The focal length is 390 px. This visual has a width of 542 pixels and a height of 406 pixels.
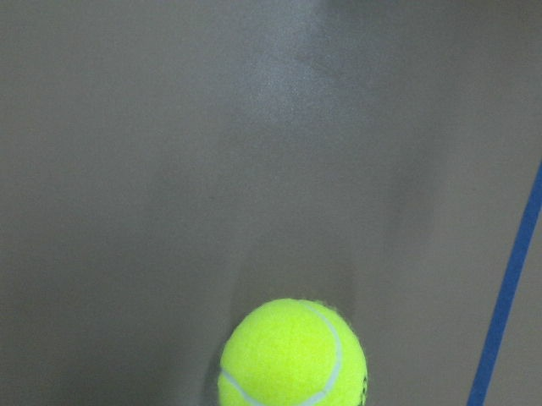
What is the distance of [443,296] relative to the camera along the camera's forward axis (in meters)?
0.228

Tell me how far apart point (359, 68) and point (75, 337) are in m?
0.215

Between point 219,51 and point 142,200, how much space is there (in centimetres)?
9.3

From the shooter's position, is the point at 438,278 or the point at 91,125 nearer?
the point at 91,125

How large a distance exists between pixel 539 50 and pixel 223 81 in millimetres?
200

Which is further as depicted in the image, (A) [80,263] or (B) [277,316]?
(A) [80,263]

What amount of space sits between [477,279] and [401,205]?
0.209 ft

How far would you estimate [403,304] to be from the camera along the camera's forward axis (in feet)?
0.737

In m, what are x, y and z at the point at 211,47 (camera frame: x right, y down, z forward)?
(-0.033, -0.086, 0.218)

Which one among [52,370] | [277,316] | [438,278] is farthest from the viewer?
[438,278]

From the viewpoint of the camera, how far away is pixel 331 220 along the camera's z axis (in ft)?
0.730

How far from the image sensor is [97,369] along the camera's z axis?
0.666 ft

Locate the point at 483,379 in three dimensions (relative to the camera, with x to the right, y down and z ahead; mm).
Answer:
(124, 105, 228)

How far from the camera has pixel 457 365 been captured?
0.744 ft

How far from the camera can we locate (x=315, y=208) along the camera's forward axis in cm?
22.2

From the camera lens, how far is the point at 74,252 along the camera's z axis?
20.4cm

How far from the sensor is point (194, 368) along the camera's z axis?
0.686ft

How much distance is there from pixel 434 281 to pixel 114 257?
18.0 cm

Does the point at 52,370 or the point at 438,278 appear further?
the point at 438,278

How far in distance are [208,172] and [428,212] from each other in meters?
0.130

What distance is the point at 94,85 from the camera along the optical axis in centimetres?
20.9

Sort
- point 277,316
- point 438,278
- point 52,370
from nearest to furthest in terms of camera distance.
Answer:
point 277,316 → point 52,370 → point 438,278

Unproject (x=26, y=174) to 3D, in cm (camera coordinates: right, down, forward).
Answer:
(-12.7, -1.4, 20.3)
